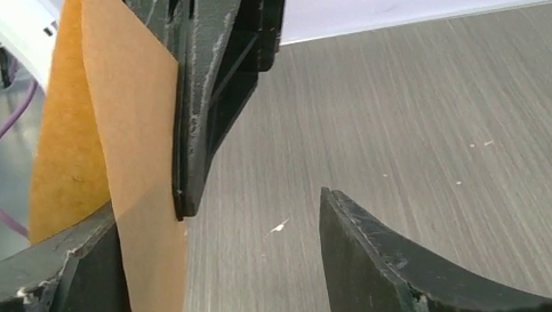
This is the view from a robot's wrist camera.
**Find the depth of the surface at [244, 10]. Use metres.**
0.185 m

**Determine the distance from the surface at [402, 7] to the surface at [244, 10]. Use metres.**
0.650 m

**Can you tell how far the surface at [519, 58] is from the camera? Use metres.**
0.634 m

**ok so the surface at [6, 151] and the surface at [402, 7], which one is further away from the camera in this shot**
The surface at [402, 7]

**How far from the camera would you say the surface at [390, 135] is? Use metres.**
0.576 m

